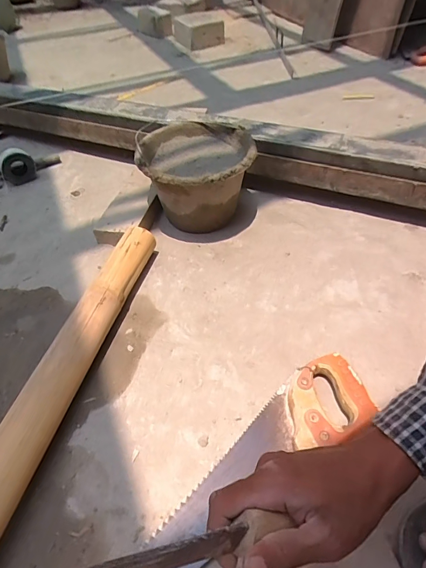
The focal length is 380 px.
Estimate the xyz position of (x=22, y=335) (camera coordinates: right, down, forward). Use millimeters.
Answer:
(-334, 90, 663)

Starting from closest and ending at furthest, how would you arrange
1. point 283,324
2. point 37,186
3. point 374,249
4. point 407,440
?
point 407,440 → point 283,324 → point 374,249 → point 37,186

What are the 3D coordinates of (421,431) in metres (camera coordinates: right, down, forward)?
(0.155, 0.110, 0.280)

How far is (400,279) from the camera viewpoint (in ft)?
2.301

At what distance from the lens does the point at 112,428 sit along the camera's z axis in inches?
21.24

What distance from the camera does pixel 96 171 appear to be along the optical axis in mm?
1036

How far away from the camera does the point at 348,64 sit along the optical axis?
1.499 m

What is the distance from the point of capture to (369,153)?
76.4 cm

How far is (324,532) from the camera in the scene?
0.249 meters

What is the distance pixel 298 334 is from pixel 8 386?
474 millimetres

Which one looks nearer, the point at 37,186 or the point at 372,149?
the point at 372,149

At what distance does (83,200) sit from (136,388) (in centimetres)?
55.5

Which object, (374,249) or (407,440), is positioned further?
(374,249)

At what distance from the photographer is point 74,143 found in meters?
1.110

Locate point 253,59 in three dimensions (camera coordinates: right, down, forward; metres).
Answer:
(0.157, -0.878, 1.476)

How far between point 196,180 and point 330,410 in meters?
0.442

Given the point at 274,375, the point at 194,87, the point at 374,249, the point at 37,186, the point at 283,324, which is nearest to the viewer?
the point at 274,375

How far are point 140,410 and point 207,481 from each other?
14.2 centimetres

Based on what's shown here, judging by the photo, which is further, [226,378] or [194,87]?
[194,87]

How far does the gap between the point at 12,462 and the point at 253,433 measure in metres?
0.302

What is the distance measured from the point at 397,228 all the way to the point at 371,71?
0.996m

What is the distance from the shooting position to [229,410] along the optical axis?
550mm

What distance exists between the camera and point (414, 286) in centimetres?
69.1
